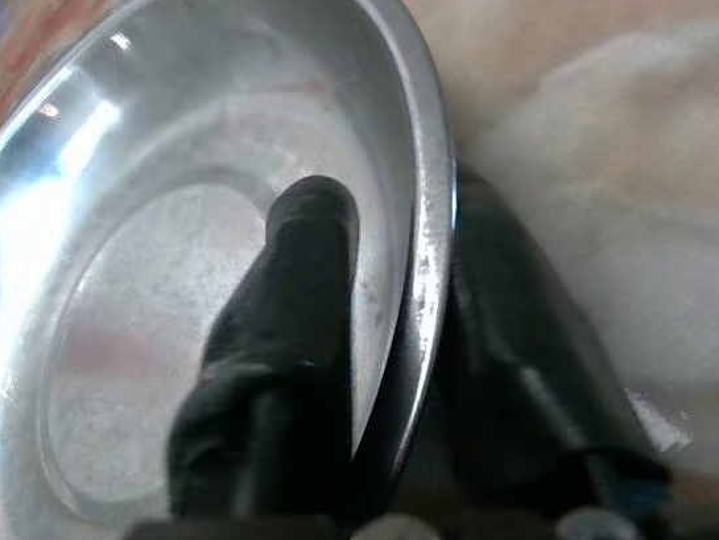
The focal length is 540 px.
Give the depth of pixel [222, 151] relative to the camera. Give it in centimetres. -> 16.4 cm
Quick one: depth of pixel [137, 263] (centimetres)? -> 16.9 cm
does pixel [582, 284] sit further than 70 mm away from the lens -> yes
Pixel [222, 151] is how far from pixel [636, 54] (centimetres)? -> 11.4 cm
